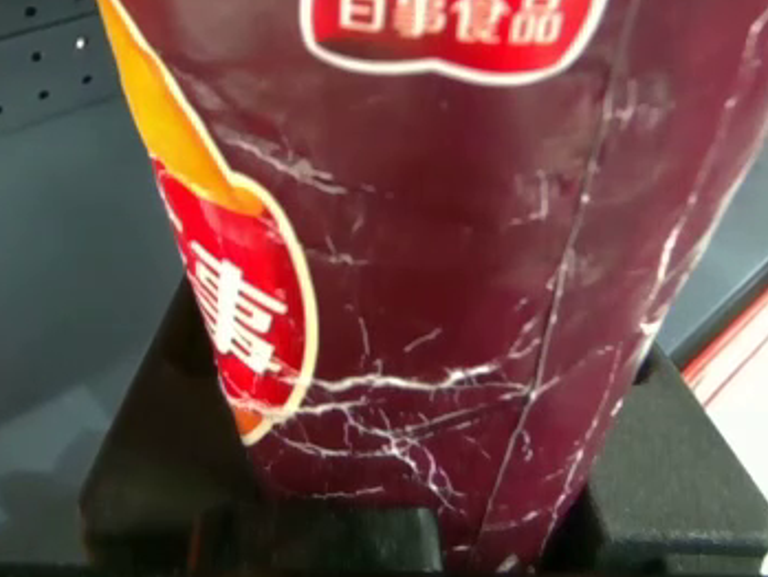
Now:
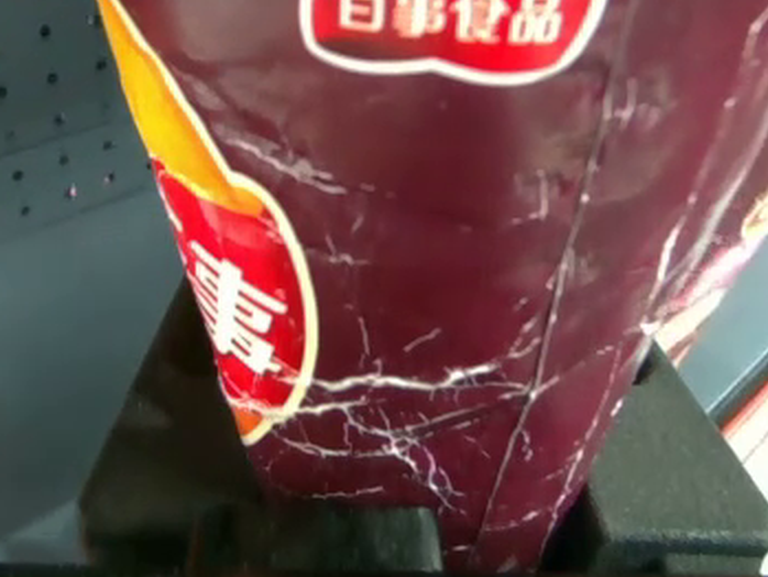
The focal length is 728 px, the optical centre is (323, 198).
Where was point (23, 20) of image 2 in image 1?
out of view
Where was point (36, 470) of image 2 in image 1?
[10, 371]
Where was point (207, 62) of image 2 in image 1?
on the gripper
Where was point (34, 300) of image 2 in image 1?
[7, 203]
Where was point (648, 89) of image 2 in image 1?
on the gripper
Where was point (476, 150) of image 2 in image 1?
on the gripper
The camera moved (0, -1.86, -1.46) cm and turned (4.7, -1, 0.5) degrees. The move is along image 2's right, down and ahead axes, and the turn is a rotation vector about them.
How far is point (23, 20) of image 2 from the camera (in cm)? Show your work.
In image 1: out of view, so can't triangulate
Depth ≈ 31.7 cm
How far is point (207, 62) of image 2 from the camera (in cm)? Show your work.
In image 1: it moves with the camera, so can't triangulate
Depth ≈ 4.1 cm
